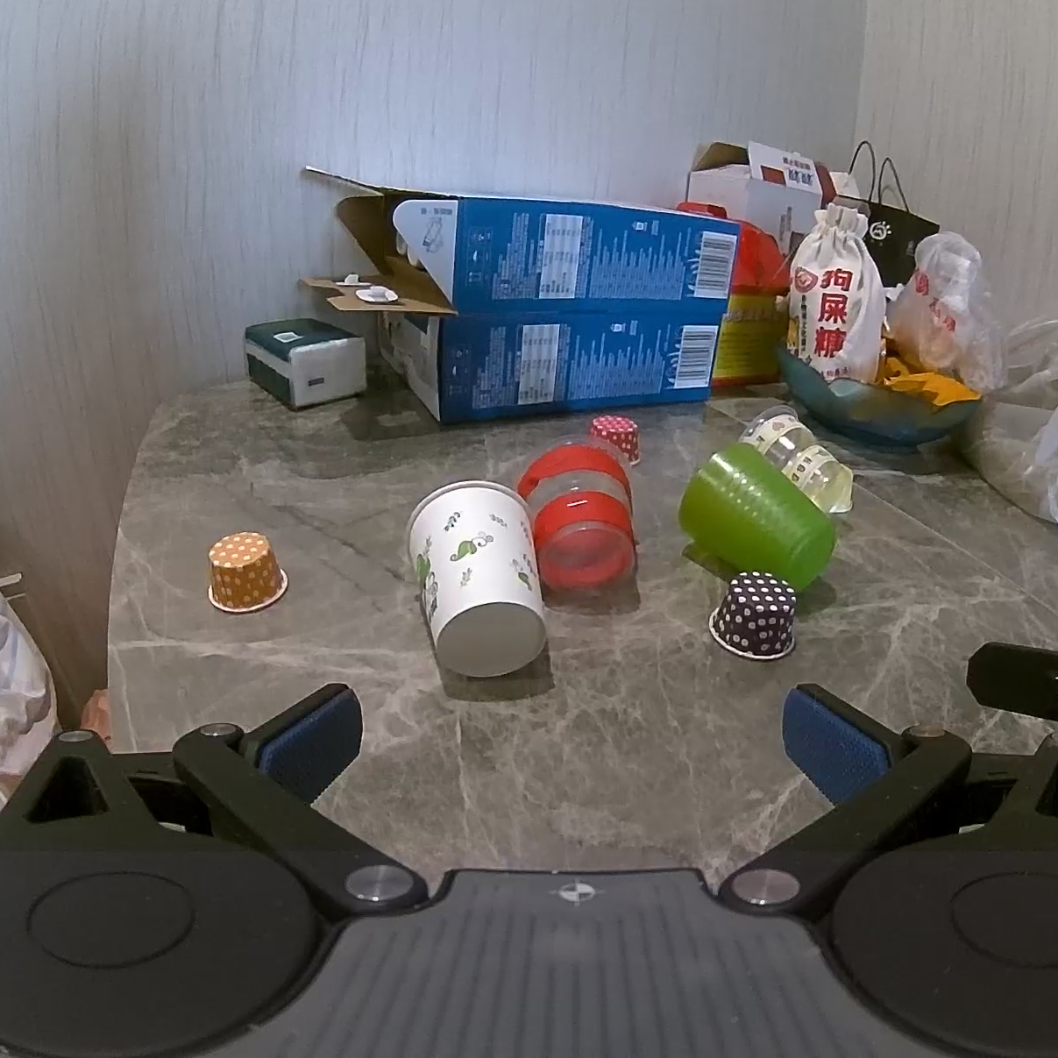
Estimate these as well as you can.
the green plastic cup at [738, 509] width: 6.2 cm.
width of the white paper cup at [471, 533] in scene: 5.4 cm.
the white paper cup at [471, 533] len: 9.8 cm.
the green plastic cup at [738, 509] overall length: 9.5 cm.
